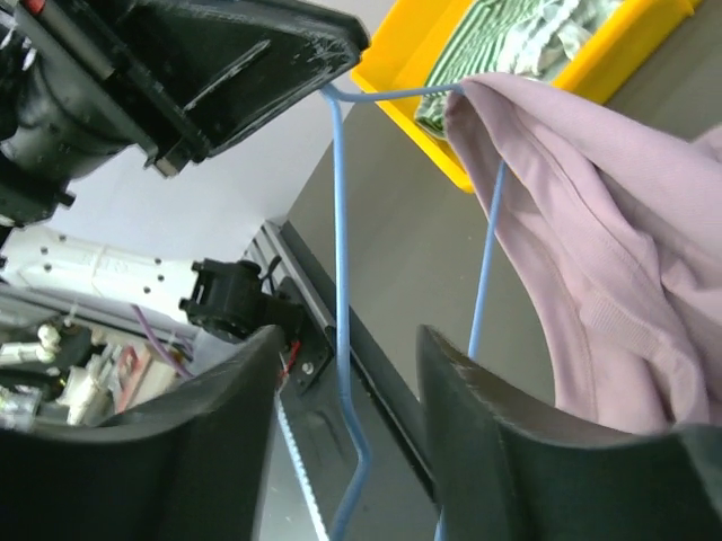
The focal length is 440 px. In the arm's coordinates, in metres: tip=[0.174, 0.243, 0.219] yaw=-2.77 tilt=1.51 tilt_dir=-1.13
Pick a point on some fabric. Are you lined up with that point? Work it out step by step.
Fabric: pixel (610, 231)
Going straight down, the gripper lands at: (608, 439)
Gap right in the image ≈ 0.057 m
Gap up in the image ≈ 0.095 m
Image right, in the arm's axes = (cos(yaw), sin(yaw)) = (cos(-2.77), sin(-2.77)) = (-0.932, -0.363)
Image up, in the arm's axes = (-sin(yaw), cos(yaw)) = (0.363, -0.932)
Move = gap right × image right + gap up × image up = 0.057 × (-0.932, -0.363) + 0.095 × (0.363, -0.932) = (-0.019, -0.109) m
Goal = tip + move = (0.174, 0.243) + (-0.019, -0.109) = (0.155, 0.134) m
Length of the move = √((-0.019)² + (-0.109)²) = 0.111 m
Lined up (within 0.02 m)? 0.111 ≥ 0.02, so no
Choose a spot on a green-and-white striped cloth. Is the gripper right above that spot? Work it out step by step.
Green-and-white striped cloth: pixel (472, 50)
Going straight down, the gripper lands at: (608, 439)
Gap right in the image ≈ -0.001 m
Gap up in the image ≈ 0.400 m
Image right, in the arm's axes = (cos(yaw), sin(yaw)) = (cos(-2.77), sin(-2.77)) = (-0.932, -0.363)
Image up, in the arm's axes = (-sin(yaw), cos(yaw)) = (0.363, -0.932)
Move = gap right × image right + gap up × image up = -0.001 × (-0.932, -0.363) + 0.400 × (0.363, -0.932) = (0.146, -0.372) m
Goal = tip + move = (0.174, 0.243) + (0.146, -0.372) = (0.320, -0.129) m
Length of the move = √(0.146² + (-0.372)²) = 0.400 m
Lined up (within 0.02 m)? 0.400 ≥ 0.02, so no
